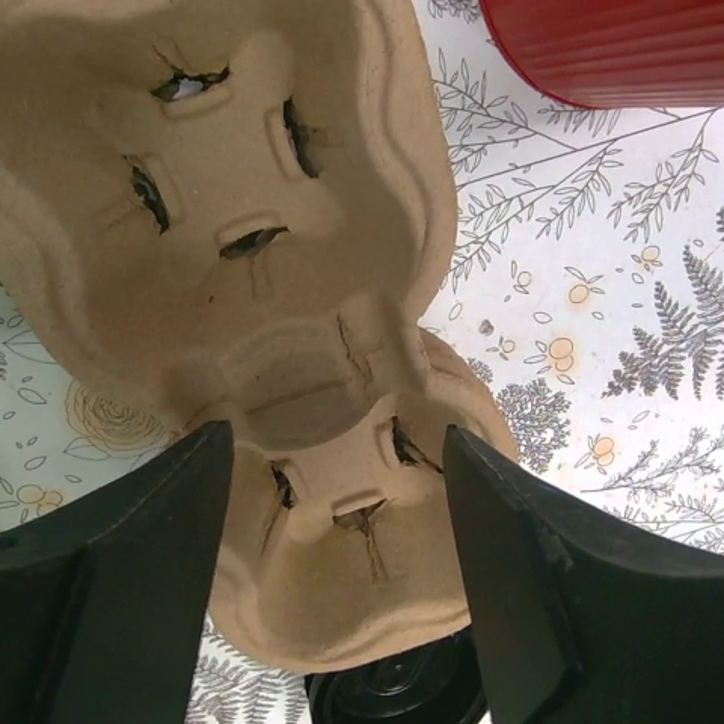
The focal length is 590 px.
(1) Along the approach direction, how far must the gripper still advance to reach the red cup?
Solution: 8.3 centimeters.
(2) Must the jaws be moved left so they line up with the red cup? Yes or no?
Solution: No.
